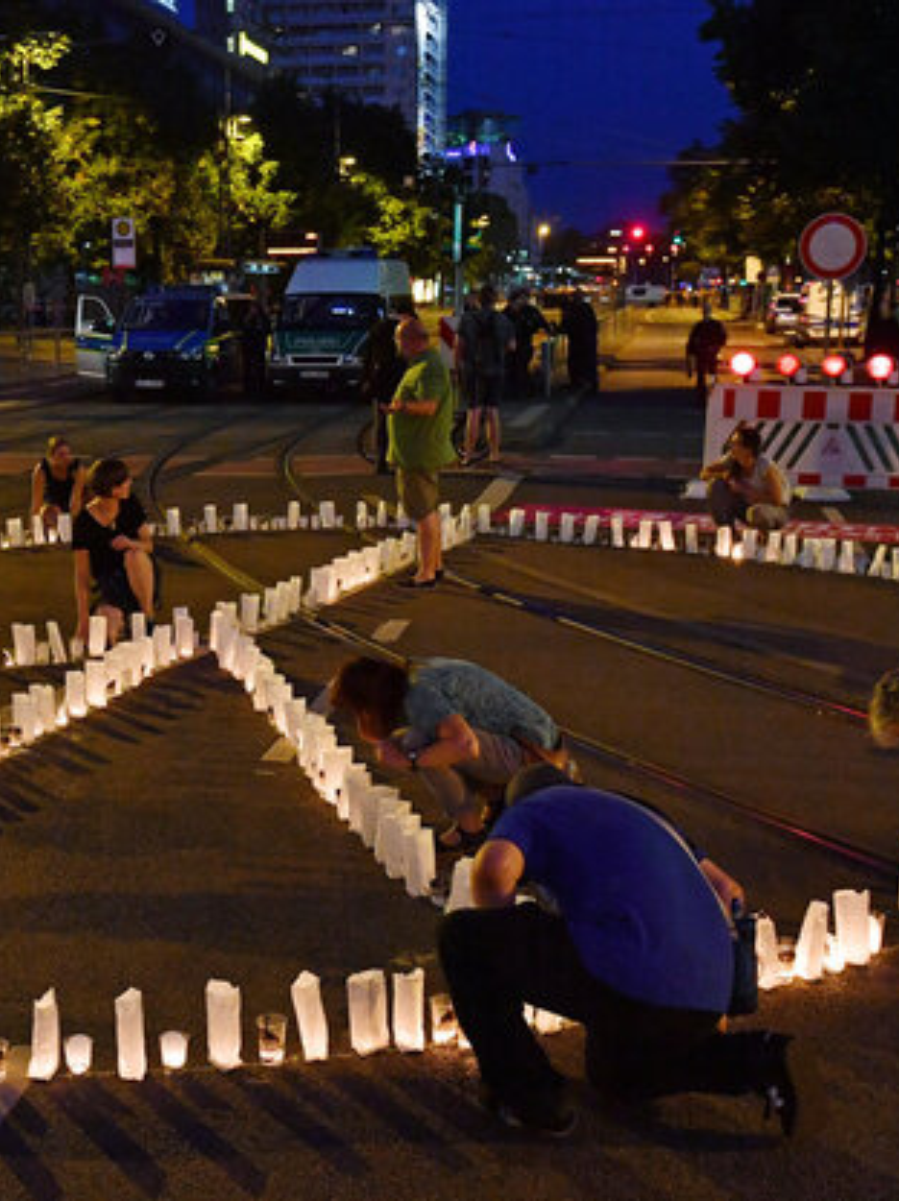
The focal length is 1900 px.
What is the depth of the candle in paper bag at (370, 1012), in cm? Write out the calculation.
Edge pixels: (363, 970), (369, 1054)
Real size ≈ 22.9 cm
Size in the image = √((369 - 363)² + (1054 - 970)²) = 84 px
Distance = focal length · real size / size in the image = 1900 · 22.9 / 84 = 518.0 cm
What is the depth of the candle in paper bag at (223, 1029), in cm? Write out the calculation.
Edge pixels: (223, 980), (225, 1069)
Real size ≈ 24.0 cm
Size in the image = √((225 - 223)² + (1069 - 980)²) = 89 px
Distance = focal length · real size / size in the image = 1900 · 24.0 / 89 = 512.4 cm
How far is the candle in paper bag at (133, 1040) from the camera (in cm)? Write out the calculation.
Edge pixels: (128, 988), (133, 1081)
Real size ≈ 25.0 cm
Size in the image = √((133 - 128)² + (1081 - 988)²) = 93 px
Distance = focal length · real size / size in the image = 1900 · 25.0 / 93 = 510.8 cm
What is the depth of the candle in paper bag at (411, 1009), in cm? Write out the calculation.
Edge pixels: (407, 970), (409, 1051)
Real size ≈ 22.3 cm
Size in the image = √((409 - 407)² + (1051 - 970)²) = 81 px
Distance = focal length · real size / size in the image = 1900 · 22.3 / 81 = 523.1 cm
